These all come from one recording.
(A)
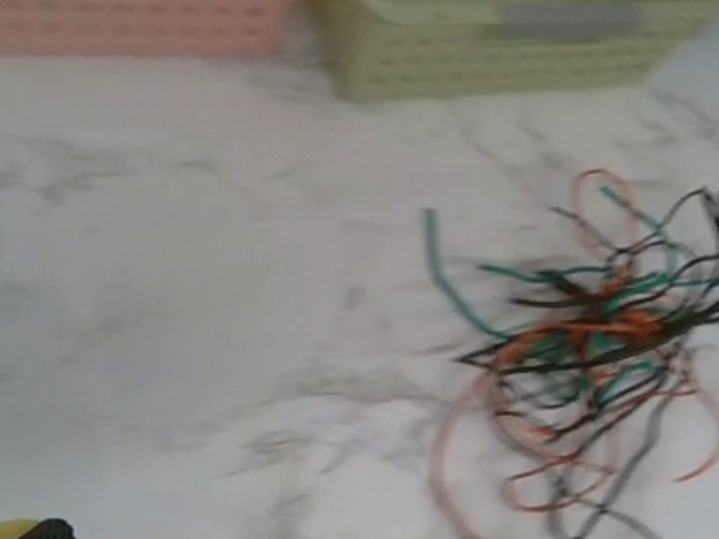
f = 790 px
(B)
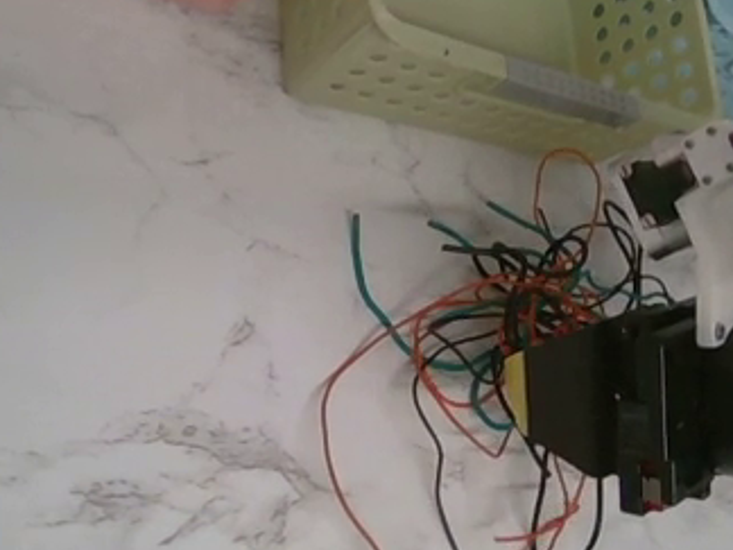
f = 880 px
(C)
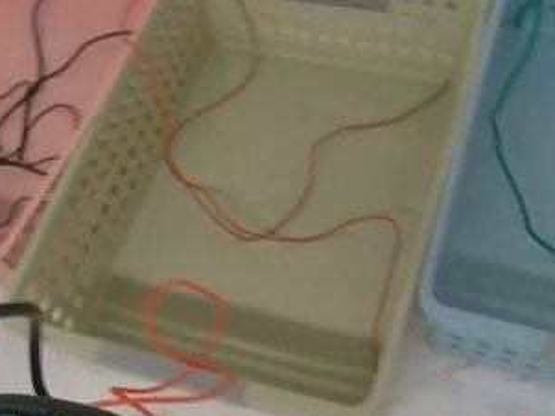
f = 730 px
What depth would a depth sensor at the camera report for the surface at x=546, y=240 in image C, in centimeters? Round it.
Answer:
45 centimeters.
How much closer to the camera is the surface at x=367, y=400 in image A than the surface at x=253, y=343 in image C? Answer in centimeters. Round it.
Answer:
8 centimeters.
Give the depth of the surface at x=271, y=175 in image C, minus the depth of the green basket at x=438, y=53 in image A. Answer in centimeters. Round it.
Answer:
11 centimeters.
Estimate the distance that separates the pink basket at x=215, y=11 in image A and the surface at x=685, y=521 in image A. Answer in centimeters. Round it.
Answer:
33 centimeters.
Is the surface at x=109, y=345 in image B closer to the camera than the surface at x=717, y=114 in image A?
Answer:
Yes.
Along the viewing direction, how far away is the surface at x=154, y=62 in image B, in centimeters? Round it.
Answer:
36 centimeters.
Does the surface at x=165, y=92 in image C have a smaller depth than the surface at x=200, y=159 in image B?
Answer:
No.
